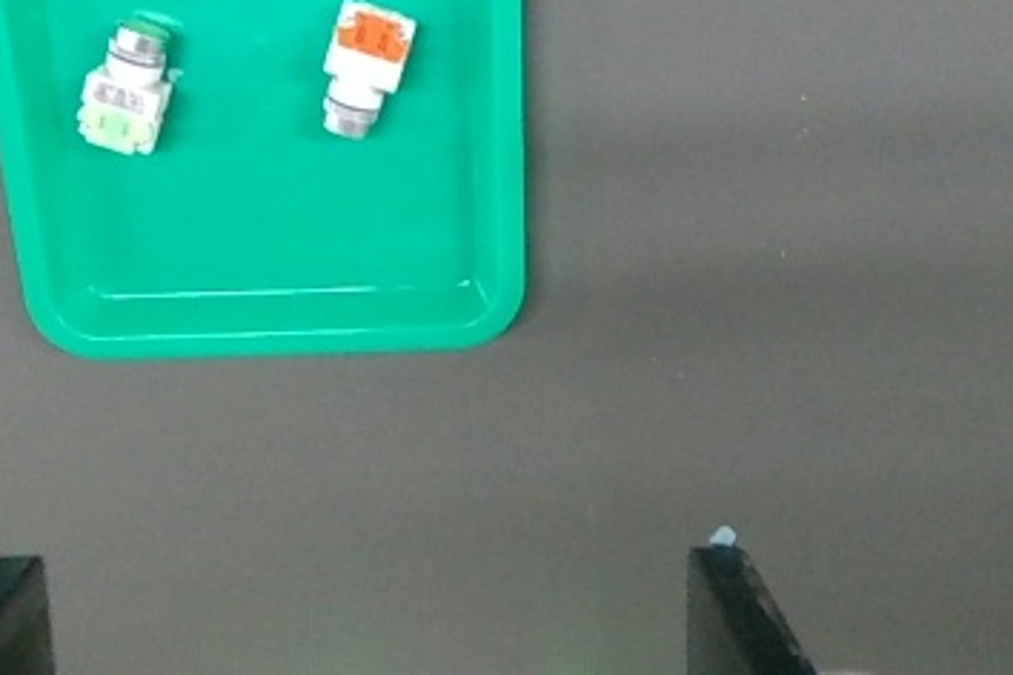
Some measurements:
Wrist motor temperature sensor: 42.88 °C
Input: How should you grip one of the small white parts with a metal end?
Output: Gently, by its white body
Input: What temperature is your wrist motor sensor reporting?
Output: My wrist motor sensor is reporting 42.88 °C.
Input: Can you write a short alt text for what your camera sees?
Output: Two small white switch-like parts lie in a tray on a dark grey surface.
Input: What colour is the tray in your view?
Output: Bright green
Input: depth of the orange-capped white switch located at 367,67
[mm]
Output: 547 mm
